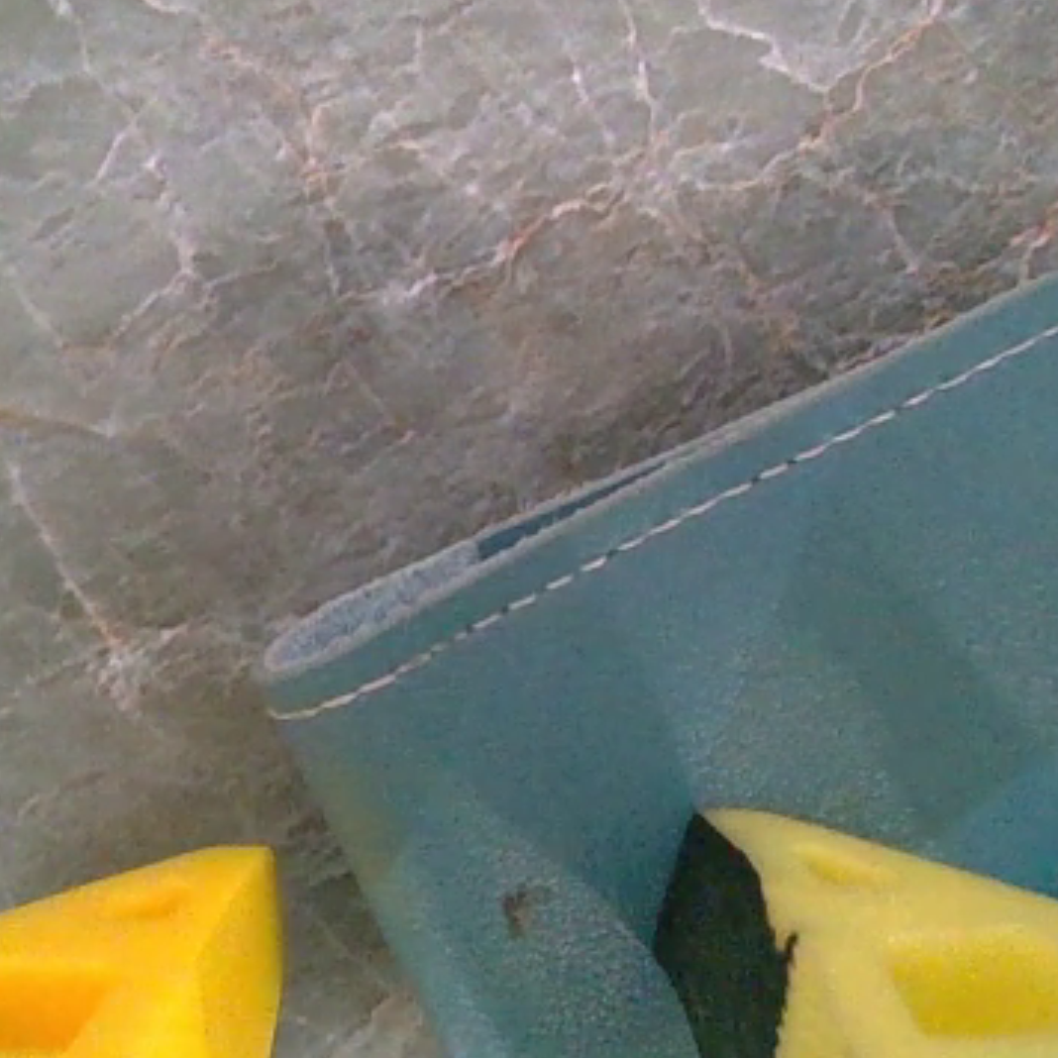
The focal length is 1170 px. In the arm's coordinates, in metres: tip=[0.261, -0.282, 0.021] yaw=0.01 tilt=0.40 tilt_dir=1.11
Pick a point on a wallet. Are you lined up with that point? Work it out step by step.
Wallet: at (916, 610)
Going straight down, the gripper lands at: (490, 869)
Offset right in the picture ~ 0.032 m
Offset up in the picture ~ 0.022 m
Picture right, in the arm's axes = (cos(yaw), sin(yaw)) = (cos(0.01), sin(0.01)) = (1.000, 0.010)
Picture up, in the arm's axes = (-sin(yaw), cos(yaw)) = (-0.010, 1.000)
Move = offset right * picture right + offset up * picture up = 0.032 * (1.000, 0.010) + 0.022 * (-0.010, 1.000) = (0.032, 0.022) m
Target = tip + move = (0.261, -0.282) + (0.032, 0.022) = (0.293, -0.260) m
Distance to move = sqrt(0.032**2 + 0.022**2) = 0.039 m
Lined up (within 0.02 m)? 0.039 >= 0.02, so no
